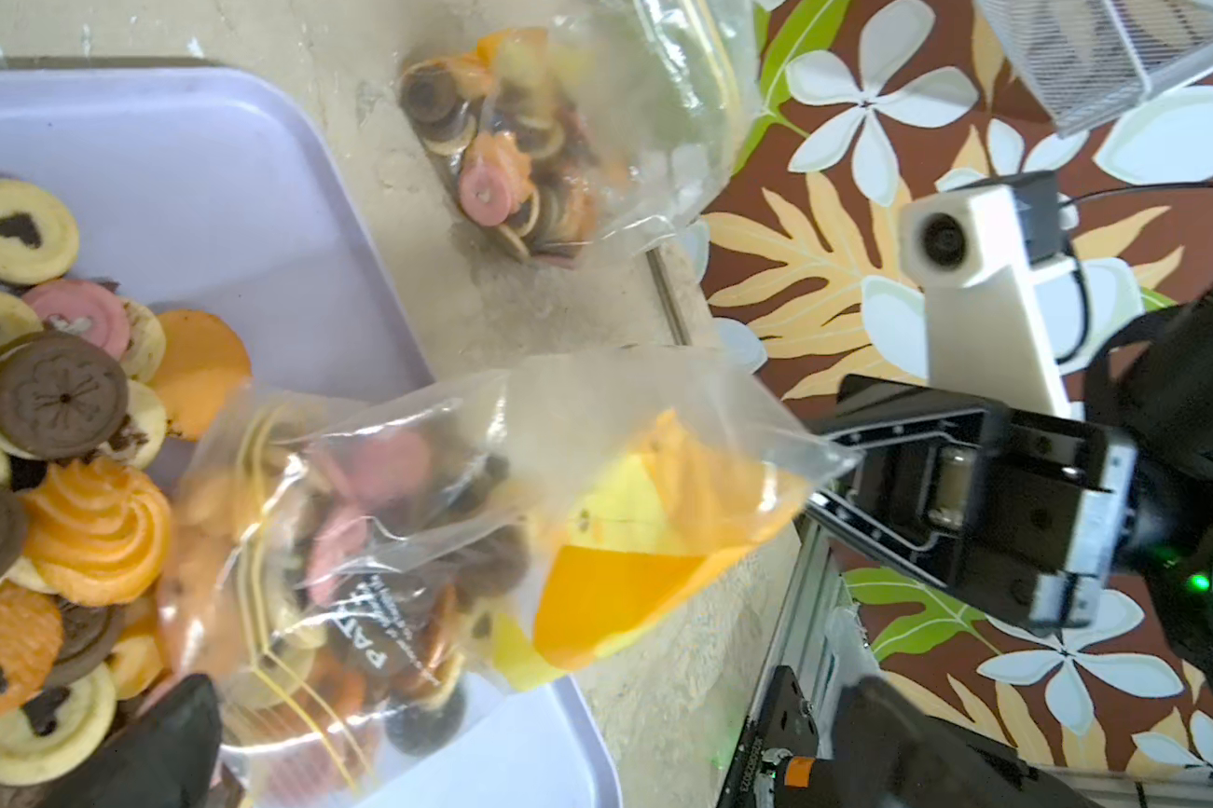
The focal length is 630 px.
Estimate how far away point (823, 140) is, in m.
0.57
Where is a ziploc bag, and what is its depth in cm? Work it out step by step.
Position in the image: (583, 128)
Opposite edges: (456, 204), (752, 13)
Apparent span = √((752 - 456)² + (204 - 13)²) = 352 px
True span ≈ 17.2 cm
Depth = focal length · true span / apparent span = 630 · 17.2 / 352 = 30.8 cm
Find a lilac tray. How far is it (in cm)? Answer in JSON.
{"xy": [192, 171], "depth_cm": 24.2}
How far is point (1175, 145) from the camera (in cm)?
44.6
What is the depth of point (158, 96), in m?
0.24
